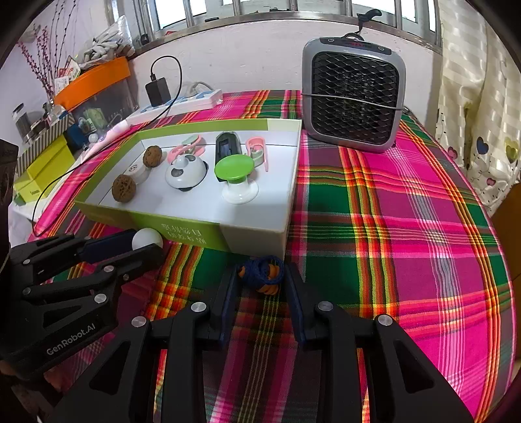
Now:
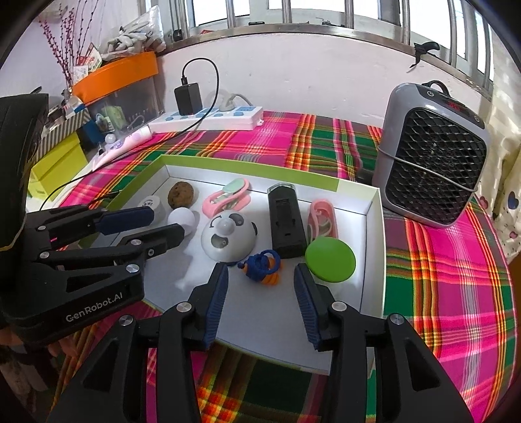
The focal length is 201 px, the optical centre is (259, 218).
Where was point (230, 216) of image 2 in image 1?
[185, 156]
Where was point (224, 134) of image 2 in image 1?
[189, 115]
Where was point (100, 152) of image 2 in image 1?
[85, 149]
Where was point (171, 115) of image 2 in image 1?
[145, 108]
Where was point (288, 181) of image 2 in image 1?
[230, 130]
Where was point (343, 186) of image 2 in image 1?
[272, 124]
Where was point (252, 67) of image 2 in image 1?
[211, 58]
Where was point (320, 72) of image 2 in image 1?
[271, 52]
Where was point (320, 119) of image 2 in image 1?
[274, 92]
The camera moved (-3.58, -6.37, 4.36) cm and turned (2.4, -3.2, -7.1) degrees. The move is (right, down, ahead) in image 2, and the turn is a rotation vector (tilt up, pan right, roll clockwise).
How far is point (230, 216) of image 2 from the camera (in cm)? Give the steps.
Same point in image 1: (185, 156)
Lens distortion: too large to triangulate
Depth ~ 15.7 cm
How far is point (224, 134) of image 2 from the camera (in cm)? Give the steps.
Same point in image 1: (189, 115)
Lens distortion: too large to triangulate
Depth ~ 32.2 cm
